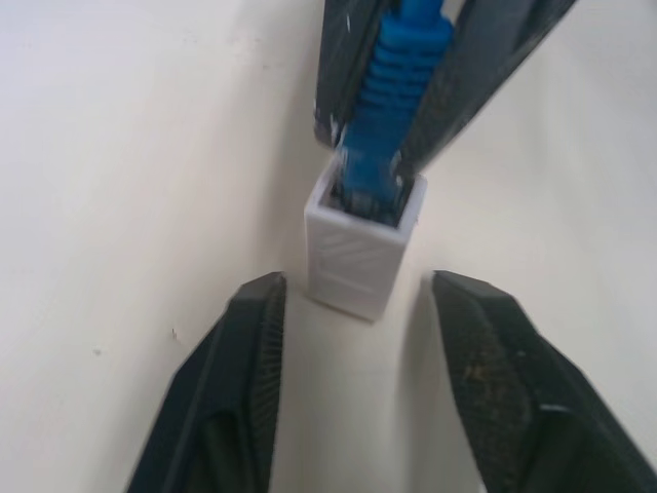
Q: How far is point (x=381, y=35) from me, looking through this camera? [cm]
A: Estimated at 6.1 centimetres.
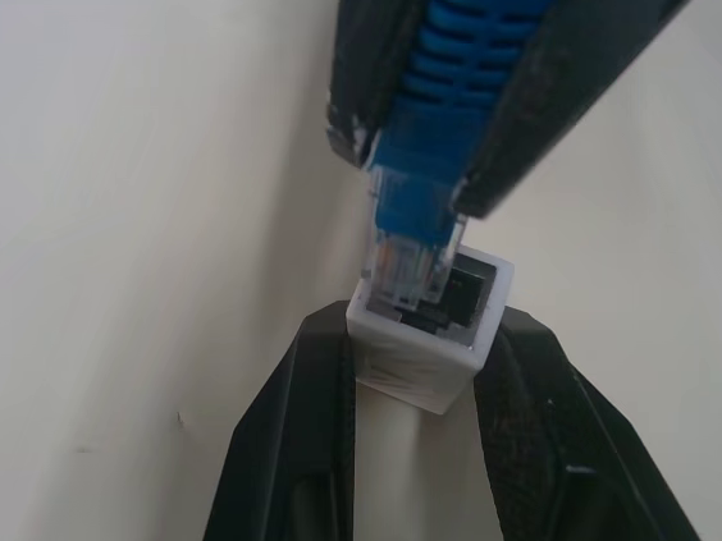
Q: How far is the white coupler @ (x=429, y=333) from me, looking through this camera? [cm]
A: Estimated at 7.4 centimetres.
